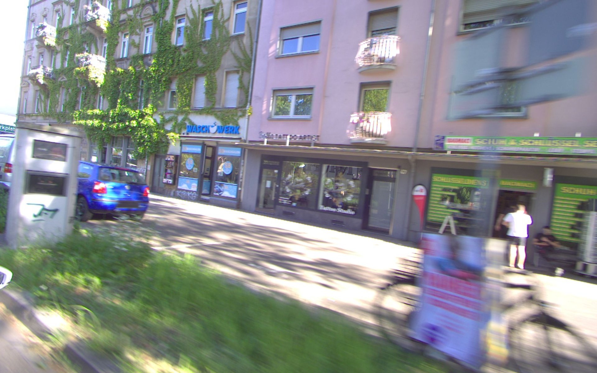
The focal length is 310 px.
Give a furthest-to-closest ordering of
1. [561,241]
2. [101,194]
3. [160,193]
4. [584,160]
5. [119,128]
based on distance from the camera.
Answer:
[119,128]
[160,193]
[561,241]
[584,160]
[101,194]

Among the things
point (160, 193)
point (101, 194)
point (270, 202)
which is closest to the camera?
point (101, 194)

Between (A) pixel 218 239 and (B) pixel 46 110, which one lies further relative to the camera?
(B) pixel 46 110

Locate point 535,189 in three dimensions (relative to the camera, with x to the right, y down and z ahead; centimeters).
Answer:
(742, -16, 965)

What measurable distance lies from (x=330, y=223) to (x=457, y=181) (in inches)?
198

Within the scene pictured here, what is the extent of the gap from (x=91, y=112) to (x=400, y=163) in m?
22.7

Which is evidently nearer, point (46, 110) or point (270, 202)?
point (270, 202)

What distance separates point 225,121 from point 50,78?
22055mm

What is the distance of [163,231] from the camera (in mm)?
7886

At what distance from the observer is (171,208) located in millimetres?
12891

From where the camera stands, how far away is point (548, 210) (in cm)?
939

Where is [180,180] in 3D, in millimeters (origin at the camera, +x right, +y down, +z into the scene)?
(-6979, -809, 17878)

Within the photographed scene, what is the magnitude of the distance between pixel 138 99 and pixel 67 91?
31.9ft

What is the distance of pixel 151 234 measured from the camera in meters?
7.34

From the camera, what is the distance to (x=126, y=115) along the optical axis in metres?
20.6

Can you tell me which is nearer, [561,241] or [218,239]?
[218,239]

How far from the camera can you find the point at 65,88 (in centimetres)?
2525

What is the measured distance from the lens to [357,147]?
12518mm

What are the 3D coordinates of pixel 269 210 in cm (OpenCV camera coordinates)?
(-161, 78, 1632)

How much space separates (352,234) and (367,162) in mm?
2877

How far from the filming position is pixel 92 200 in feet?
24.1

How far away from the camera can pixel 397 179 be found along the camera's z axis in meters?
11.6

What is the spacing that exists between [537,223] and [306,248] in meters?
7.37
